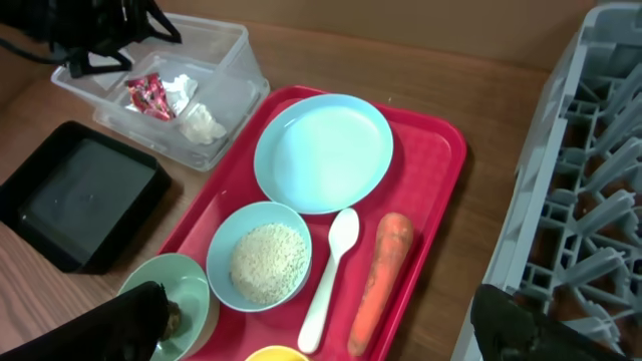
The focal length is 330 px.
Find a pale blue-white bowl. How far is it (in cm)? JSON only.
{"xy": [262, 214], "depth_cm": 38.4}
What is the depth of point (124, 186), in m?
0.504
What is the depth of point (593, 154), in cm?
34.6
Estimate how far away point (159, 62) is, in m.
0.641
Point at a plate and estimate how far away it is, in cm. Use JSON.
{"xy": [324, 146], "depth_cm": 44.6}
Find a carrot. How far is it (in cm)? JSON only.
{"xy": [395, 226], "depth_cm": 33.3}
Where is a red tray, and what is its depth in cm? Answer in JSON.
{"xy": [413, 191], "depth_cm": 38.6}
